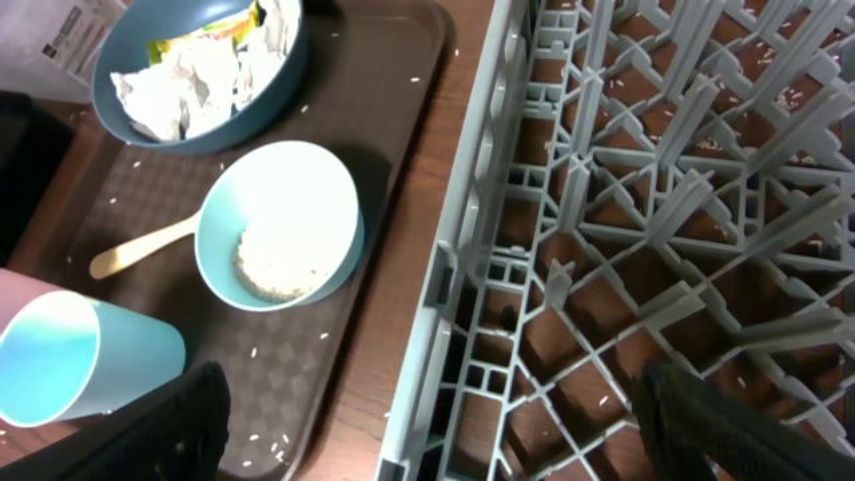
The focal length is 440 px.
[request] Which image direction, left or right, takes a centred tool toward the grey pegged dishwasher rack seen at (764, 186)?
[reply] right
[request] Suppose someone pokes the grey pegged dishwasher rack seen at (764, 186) so it slides left in the picture; does it go away from the centre or toward the centre of the frame?
[reply] toward the centre
[request] With the least rotation, the arm should get the dark brown serving tray seen at (126, 189) off the edge of the image. Should the camera yaw right or left?
[reply] right
